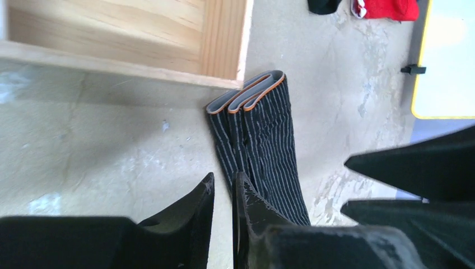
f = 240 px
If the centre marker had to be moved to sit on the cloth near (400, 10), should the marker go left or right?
Right.
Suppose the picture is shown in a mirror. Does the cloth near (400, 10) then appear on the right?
No.
